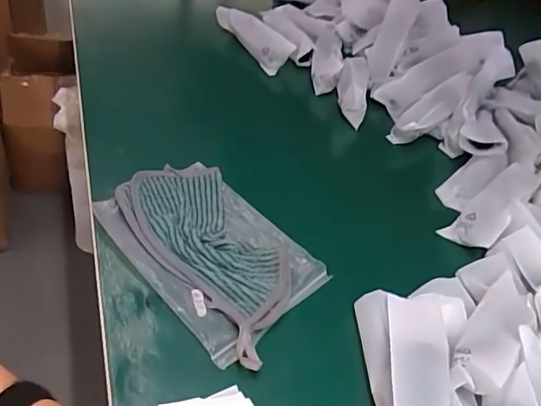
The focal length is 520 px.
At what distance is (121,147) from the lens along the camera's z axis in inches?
44.15

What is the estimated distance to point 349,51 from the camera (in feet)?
2.742

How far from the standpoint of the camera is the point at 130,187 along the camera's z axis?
0.541 m

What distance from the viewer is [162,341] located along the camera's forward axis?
430mm

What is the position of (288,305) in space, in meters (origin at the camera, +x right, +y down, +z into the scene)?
(0.015, 0.094, 0.475)

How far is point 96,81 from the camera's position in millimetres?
1032

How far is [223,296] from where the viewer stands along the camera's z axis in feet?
1.520

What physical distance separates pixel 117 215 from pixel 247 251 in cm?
13.5

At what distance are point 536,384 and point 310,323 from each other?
178mm

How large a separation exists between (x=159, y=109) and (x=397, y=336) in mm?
778

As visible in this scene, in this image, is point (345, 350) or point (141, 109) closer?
point (345, 350)

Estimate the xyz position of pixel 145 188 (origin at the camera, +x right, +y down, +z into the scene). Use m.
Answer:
(-0.133, -0.015, 0.544)

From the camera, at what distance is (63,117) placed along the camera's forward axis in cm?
108.0

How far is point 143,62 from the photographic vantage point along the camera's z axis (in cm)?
100.5

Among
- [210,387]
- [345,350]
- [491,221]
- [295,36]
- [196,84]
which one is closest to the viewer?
[210,387]

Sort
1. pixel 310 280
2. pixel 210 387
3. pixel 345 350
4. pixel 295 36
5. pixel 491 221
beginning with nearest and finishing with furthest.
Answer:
1. pixel 210 387
2. pixel 345 350
3. pixel 310 280
4. pixel 491 221
5. pixel 295 36

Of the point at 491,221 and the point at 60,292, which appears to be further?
the point at 60,292

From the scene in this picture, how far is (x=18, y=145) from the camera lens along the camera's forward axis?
4.611ft

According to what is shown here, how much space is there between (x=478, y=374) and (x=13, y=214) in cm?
145.2

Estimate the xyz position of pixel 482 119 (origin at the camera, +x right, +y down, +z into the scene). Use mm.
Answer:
(273, -107, 699)

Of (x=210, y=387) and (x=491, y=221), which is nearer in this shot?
(x=210, y=387)

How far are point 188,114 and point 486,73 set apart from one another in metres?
0.561

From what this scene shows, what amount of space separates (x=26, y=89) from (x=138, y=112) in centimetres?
45.7
